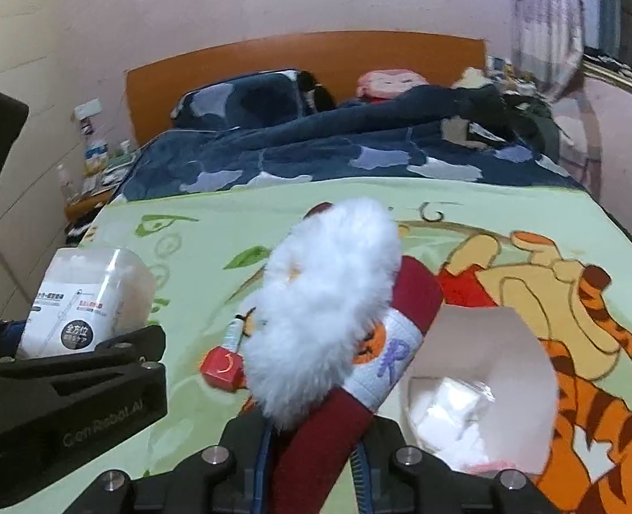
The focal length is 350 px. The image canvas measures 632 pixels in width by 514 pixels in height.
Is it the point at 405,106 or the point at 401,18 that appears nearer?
the point at 405,106

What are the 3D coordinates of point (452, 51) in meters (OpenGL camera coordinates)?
(0.737, 1.142, -1.550)

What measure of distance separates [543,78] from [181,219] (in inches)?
72.50

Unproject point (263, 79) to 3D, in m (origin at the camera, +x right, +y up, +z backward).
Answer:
(-0.247, 0.865, -1.508)

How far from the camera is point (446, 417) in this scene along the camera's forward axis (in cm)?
40.3

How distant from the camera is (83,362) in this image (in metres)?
0.10

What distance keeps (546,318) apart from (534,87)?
5.183 ft

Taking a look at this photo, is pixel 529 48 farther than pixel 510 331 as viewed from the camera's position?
Yes

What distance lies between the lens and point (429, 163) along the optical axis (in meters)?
1.11

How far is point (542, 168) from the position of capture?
1.09m

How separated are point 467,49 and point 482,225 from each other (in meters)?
1.39

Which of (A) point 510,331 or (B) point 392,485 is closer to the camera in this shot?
(B) point 392,485

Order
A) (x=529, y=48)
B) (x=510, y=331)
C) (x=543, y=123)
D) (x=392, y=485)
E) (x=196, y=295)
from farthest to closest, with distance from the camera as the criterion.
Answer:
(x=529, y=48) > (x=543, y=123) > (x=196, y=295) > (x=510, y=331) > (x=392, y=485)

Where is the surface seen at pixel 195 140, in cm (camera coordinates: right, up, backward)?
(-55.6, 55.9, -149.7)

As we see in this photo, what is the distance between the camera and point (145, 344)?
14.5cm

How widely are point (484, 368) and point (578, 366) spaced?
0.23 m

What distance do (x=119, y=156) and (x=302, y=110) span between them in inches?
40.93

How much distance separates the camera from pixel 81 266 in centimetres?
14.4

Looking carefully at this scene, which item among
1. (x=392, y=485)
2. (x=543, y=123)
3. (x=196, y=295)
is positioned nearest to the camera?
(x=392, y=485)

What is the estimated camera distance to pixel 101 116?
1597 millimetres

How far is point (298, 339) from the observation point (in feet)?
0.27

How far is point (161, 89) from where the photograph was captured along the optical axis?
1.54 m

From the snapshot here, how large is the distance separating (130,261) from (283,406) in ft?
0.37
